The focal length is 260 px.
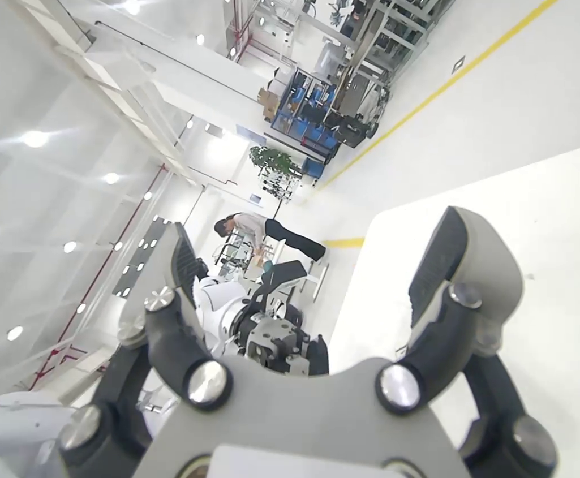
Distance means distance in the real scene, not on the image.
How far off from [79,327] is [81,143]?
627.5 centimetres

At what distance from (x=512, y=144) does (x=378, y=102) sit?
3.11m

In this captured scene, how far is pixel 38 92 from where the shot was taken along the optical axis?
6.13 meters

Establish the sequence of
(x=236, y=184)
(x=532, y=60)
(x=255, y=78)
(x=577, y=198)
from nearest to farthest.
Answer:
(x=577, y=198) < (x=532, y=60) < (x=255, y=78) < (x=236, y=184)

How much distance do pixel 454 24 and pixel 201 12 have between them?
9892 millimetres

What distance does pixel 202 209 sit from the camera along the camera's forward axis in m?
9.38

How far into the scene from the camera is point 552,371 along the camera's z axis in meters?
0.27

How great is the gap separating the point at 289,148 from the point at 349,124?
2651mm

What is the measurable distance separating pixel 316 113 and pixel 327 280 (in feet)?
10.96

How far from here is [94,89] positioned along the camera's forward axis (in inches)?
282.95

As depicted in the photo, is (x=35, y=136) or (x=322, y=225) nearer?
(x=322, y=225)

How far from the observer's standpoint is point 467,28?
2.04m

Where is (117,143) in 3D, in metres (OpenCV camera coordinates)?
(-5.926, -3.371, 8.717)

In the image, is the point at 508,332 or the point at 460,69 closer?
the point at 508,332

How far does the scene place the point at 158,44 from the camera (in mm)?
5637

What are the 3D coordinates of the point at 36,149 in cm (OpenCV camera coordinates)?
(-637.7, -232.4, 655.6)

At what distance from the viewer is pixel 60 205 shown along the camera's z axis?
303.76 inches

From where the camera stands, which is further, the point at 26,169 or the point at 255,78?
the point at 26,169

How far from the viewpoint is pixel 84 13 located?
537.1 centimetres

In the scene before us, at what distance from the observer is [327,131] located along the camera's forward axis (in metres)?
5.29

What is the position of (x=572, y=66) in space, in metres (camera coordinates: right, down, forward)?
(1.357, -0.827, 1.018)

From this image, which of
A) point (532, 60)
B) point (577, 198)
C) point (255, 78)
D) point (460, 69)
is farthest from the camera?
point (255, 78)

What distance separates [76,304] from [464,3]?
12.92m
